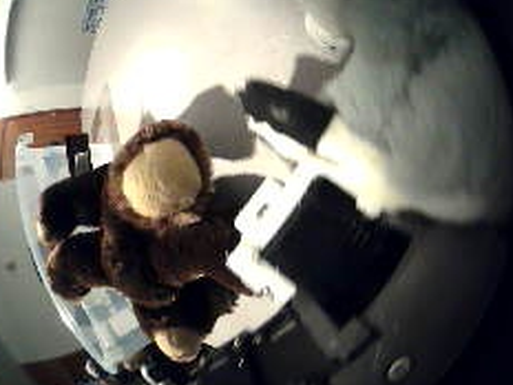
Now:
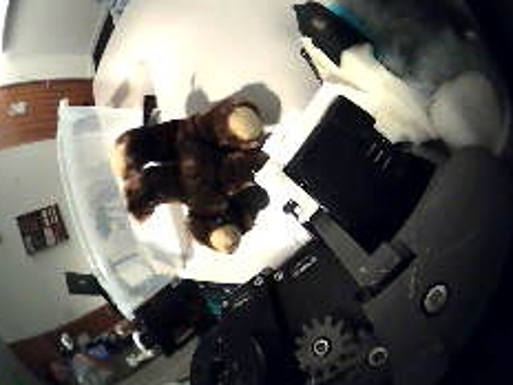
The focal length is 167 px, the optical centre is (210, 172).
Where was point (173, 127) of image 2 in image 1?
[100, 180]
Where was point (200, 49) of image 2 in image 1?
[146, 61]
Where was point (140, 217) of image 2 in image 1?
[71, 299]
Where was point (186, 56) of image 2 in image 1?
[136, 73]
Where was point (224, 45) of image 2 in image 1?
[168, 46]
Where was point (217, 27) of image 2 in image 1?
[161, 26]
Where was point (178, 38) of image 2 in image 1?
[129, 54]
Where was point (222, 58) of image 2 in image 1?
[167, 65]
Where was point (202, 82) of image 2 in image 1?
[151, 105]
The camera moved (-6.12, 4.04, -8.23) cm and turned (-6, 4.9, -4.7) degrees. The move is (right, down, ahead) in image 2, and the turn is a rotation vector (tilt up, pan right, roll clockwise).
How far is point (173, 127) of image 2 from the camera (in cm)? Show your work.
Match in image 1: (100, 180)
Lens distortion: too large to triangulate
Depth by eye ≈ 20.6 cm
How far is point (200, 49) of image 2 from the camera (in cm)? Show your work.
Match in image 1: (146, 61)
Lens distortion: too large to triangulate
Depth by eye ≈ 23.0 cm
